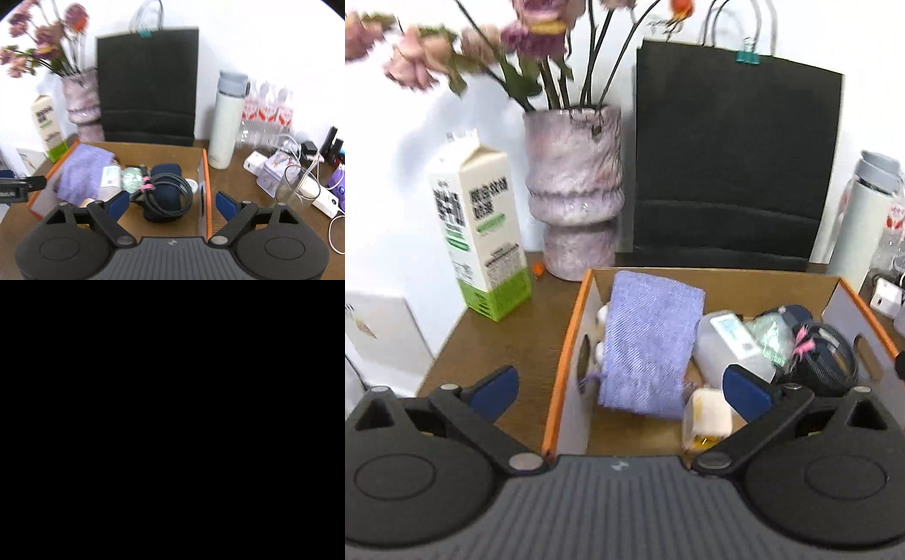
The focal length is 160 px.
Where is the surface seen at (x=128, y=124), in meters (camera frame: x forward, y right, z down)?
(0.405, -0.117, -0.082)

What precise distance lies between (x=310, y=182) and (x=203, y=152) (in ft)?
1.020

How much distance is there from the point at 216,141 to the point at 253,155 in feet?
0.412

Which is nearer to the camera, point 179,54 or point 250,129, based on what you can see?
point 179,54

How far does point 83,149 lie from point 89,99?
0.149 metres

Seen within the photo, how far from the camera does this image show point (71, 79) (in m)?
0.325

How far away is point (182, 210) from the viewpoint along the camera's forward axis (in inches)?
10.23

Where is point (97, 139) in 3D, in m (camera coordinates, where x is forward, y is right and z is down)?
(0.468, -0.239, -0.050)

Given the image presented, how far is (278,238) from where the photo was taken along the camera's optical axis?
0.162 feet

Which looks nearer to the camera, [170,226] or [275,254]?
[275,254]

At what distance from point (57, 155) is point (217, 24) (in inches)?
23.54

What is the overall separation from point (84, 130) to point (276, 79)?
0.597 metres

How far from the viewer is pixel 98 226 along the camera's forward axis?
0.066 m

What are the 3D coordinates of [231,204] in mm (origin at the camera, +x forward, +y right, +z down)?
(106, 41, 36)

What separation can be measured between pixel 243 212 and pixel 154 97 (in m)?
0.331

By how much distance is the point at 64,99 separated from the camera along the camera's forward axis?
1.652 feet

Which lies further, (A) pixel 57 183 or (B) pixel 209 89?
(B) pixel 209 89

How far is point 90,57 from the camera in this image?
38.4 centimetres

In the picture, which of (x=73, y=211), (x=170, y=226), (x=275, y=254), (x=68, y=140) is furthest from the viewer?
(x=68, y=140)

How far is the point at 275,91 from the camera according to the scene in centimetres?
37.0

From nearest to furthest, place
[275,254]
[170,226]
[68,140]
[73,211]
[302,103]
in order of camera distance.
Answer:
[275,254], [73,211], [170,226], [302,103], [68,140]

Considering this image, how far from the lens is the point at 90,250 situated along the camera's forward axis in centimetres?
4.6

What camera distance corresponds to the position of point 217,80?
40.3cm
